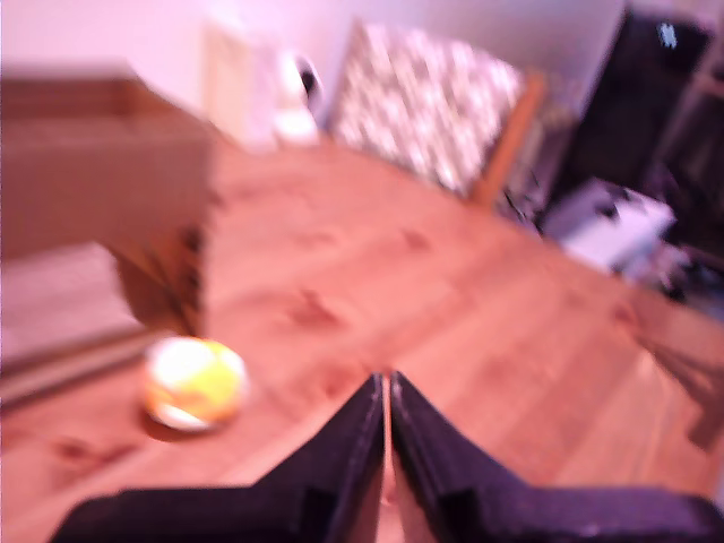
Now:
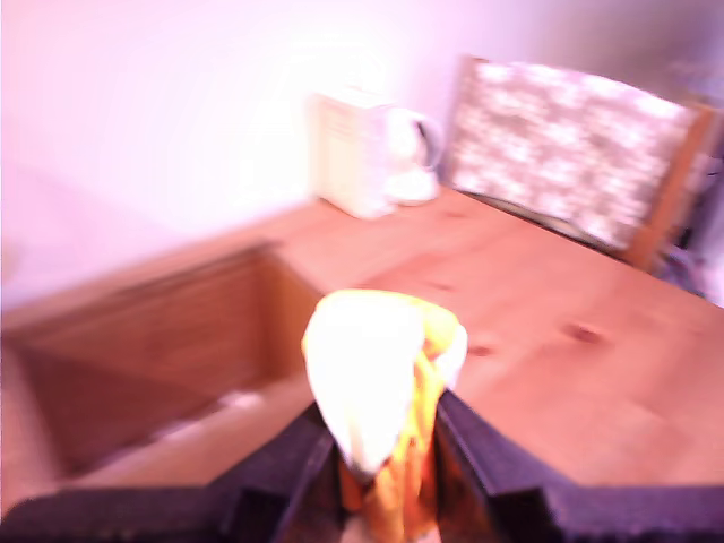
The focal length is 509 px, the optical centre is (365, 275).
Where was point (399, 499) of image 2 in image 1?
out of view
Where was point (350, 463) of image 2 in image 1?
moved
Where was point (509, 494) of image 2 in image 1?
on the gripper
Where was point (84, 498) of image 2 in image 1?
on the gripper
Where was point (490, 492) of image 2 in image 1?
on the gripper
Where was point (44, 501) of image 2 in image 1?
on the gripper
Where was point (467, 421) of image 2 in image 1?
on the gripper
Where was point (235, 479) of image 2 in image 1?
on the gripper
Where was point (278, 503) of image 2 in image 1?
on the gripper
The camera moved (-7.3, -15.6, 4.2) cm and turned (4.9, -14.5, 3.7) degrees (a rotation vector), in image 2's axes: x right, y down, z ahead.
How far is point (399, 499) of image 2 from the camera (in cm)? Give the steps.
Same point in image 1: out of view, so can't triangulate
Estimated depth ~ 10.0 cm
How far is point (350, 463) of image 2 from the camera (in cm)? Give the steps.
Same point in image 1: it moved, so can't triangulate
Estimated depth ~ 9.8 cm
